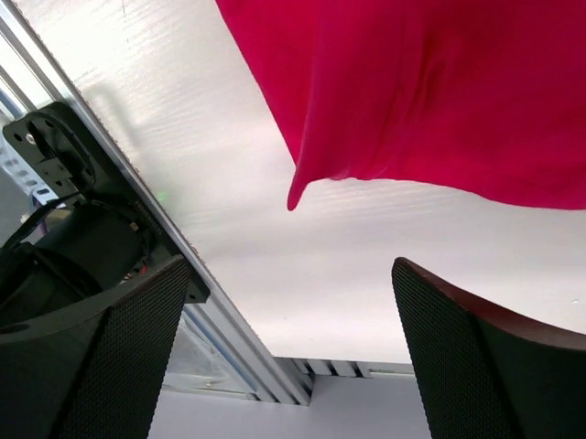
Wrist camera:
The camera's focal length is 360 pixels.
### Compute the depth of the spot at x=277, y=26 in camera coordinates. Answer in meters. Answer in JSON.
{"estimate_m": 0.163}

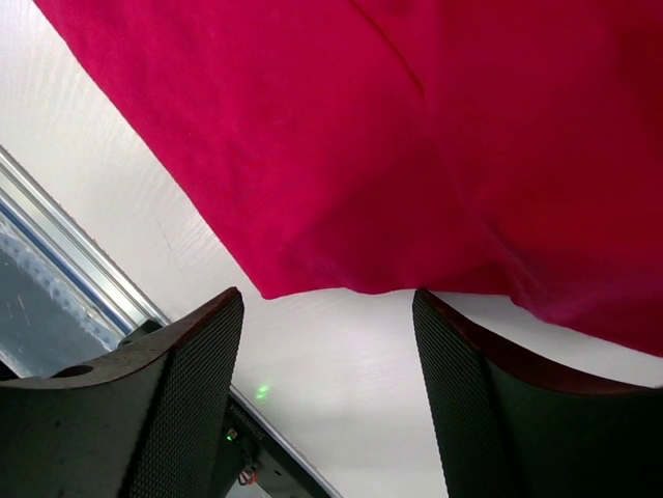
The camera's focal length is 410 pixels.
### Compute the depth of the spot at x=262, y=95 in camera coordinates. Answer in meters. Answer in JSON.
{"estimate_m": 0.125}

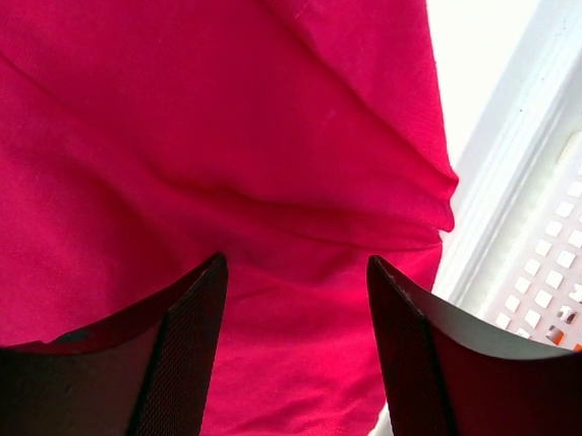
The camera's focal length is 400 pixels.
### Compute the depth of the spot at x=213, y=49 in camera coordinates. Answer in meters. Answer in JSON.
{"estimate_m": 0.123}

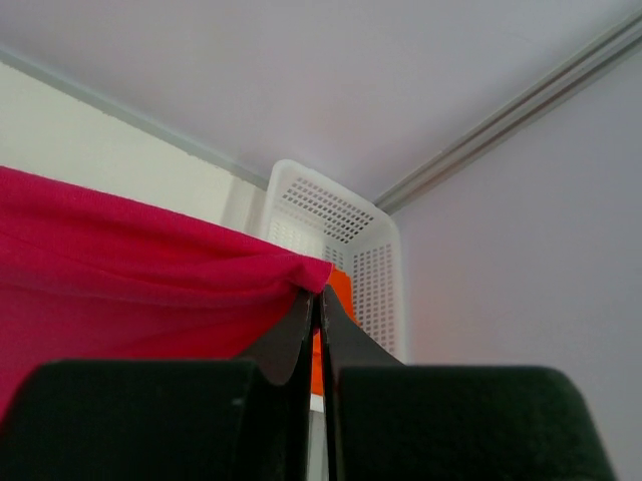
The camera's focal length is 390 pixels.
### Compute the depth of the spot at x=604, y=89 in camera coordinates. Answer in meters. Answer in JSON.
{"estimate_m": 0.476}

